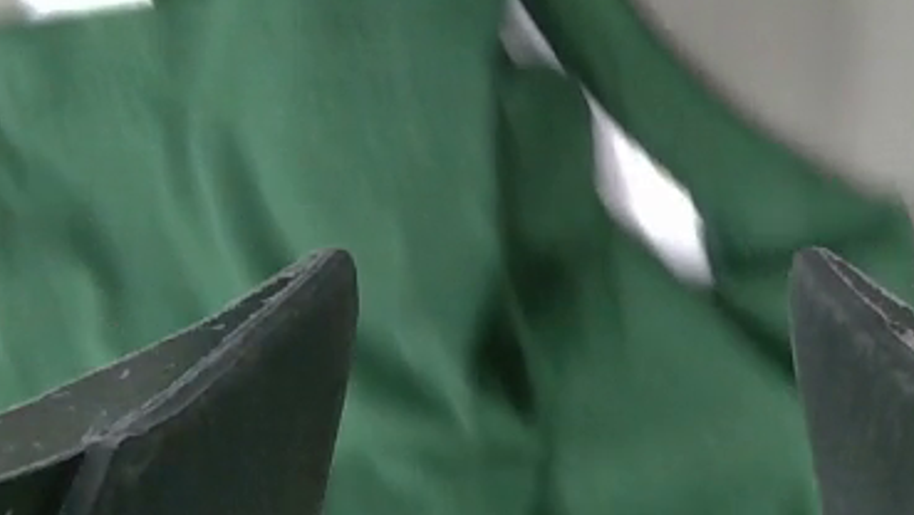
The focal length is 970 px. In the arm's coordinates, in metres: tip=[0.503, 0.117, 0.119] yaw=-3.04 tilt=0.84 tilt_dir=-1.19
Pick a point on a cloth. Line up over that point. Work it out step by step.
Cloth: pixel (575, 424)
Where the gripper would land: (699, 189)
Error right in the image: about -0.034 m
Error up in the image: about -0.065 m
Image right, in the arm's axes = (cos(yaw), sin(yaw)) = (cos(-3.04), sin(-3.04)) = (-0.995, -0.101)
Image up, in the arm's axes = (-sin(yaw), cos(yaw)) = (0.101, -0.995)
Move = error right * image right + error up * image up = -0.034 * (-0.995, -0.101) + (-0.065) * (0.101, -0.995) = (0.027, 0.068) m
New position = tip + move = (0.503, 0.117) + (0.027, 0.068) = (0.530, 0.185) m
Distance to move = sqrt(0.027^2 + 0.068^2) = 0.073 m
Lined up before moving (within 0.02 m)? 0.073 >= 0.02, so no
